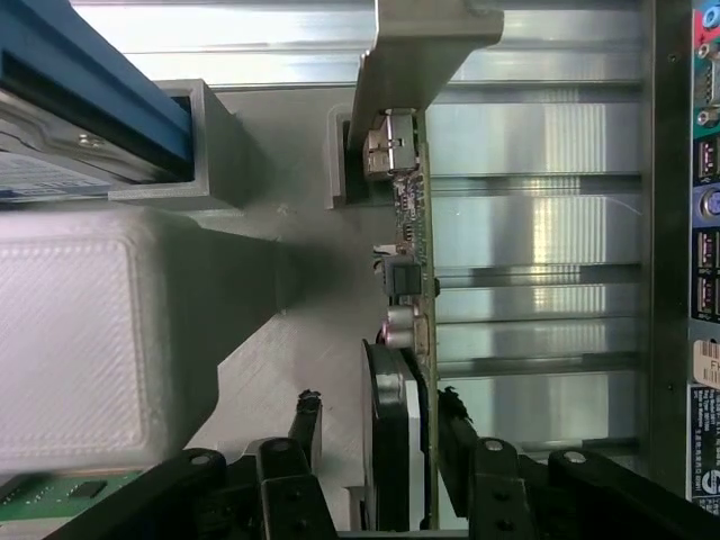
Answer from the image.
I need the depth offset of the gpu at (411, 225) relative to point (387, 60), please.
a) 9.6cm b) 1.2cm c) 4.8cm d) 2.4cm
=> c
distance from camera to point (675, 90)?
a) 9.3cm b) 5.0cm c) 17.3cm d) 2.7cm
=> c
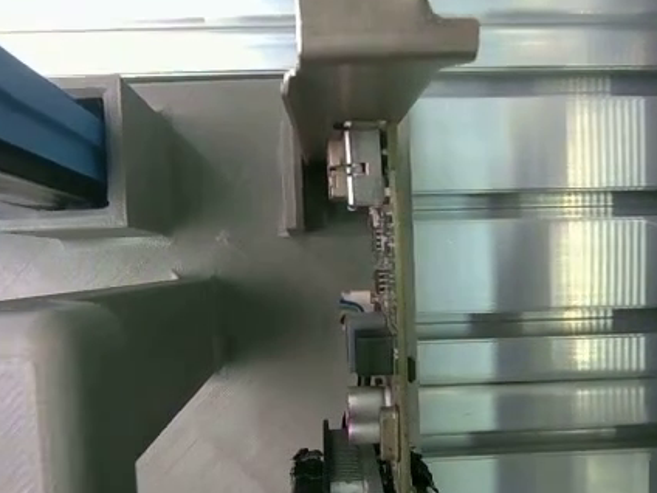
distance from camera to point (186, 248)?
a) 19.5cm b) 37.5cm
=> a
